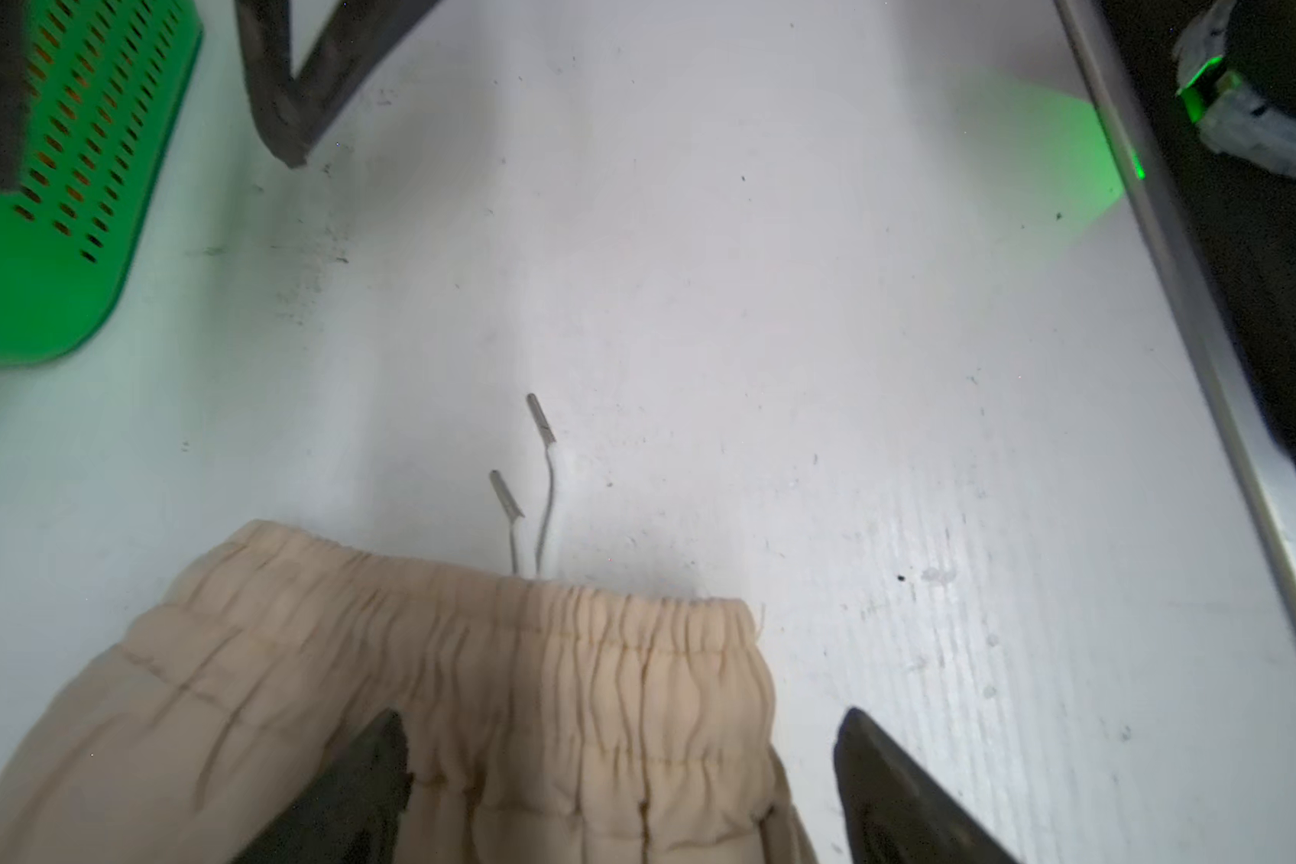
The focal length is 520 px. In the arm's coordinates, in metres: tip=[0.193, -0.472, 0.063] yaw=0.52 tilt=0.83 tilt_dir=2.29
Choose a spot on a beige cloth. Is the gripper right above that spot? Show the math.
Beige cloth: pixel (584, 705)
Going straight down, the gripper lands at: (638, 711)
Offset right in the image ≈ -0.013 m
Offset up in the image ≈ 0.001 m
Image right, in the arm's axes = (cos(yaw), sin(yaw)) = (cos(0.52), sin(0.52)) = (0.868, 0.497)
Image up, in the arm's axes = (-sin(yaw), cos(yaw)) = (-0.497, 0.868)
Move = offset right * image right + offset up * image up = -0.013 * (0.868, 0.497) + 0.001 * (-0.497, 0.868) = (-0.012, -0.006) m
New position = tip + move = (0.193, -0.472) + (-0.012, -0.006) = (0.181, -0.478) m
Length of the move = sqrt((-0.012)^2 + (-0.006)^2) = 0.013 m
Lined up (within 0.02 m)? 0.013 < 0.02, so yes
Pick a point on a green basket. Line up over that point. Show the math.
Green basket: pixel (4, 269)
Going straight down, the gripper lands at: (638, 711)
Offset right in the image ≈ -0.219 m
Offset up in the image ≈ 0.131 m
Image right, in the arm's axes = (cos(yaw), sin(yaw)) = (cos(0.52), sin(0.52)) = (0.868, 0.497)
Image up, in the arm's axes = (-sin(yaw), cos(yaw)) = (-0.497, 0.868)
Move = offset right * image right + offset up * image up = -0.219 * (0.868, 0.497) + 0.131 * (-0.497, 0.868) = (-0.255, 0.005) m
New position = tip + move = (0.193, -0.472) + (-0.255, 0.005) = (-0.062, -0.467) m
Length of the move = sqrt((-0.255)^2 + 0.005^2) = 0.255 m
Lined up to begin with (within 0.02 m)? 0.255 >= 0.02, so no
